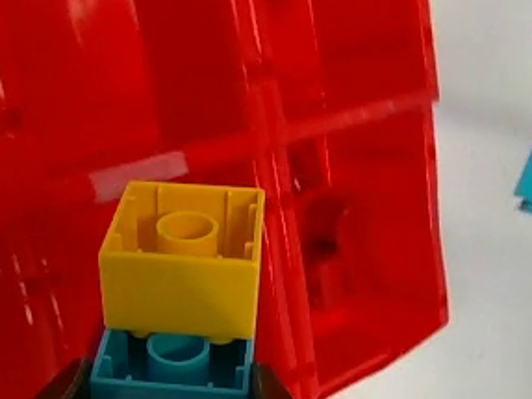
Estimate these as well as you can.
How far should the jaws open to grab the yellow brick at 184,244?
roughly 30 mm

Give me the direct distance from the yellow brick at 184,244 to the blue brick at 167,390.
roughly 29 mm

